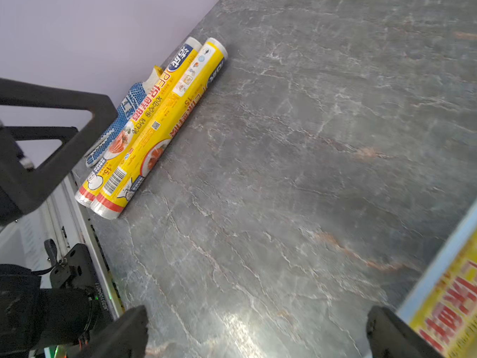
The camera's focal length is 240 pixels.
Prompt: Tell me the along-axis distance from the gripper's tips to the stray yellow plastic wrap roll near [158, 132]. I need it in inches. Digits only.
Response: 11.2

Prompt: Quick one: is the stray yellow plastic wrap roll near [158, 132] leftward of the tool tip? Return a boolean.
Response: True

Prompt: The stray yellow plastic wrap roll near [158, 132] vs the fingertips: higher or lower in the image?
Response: Higher

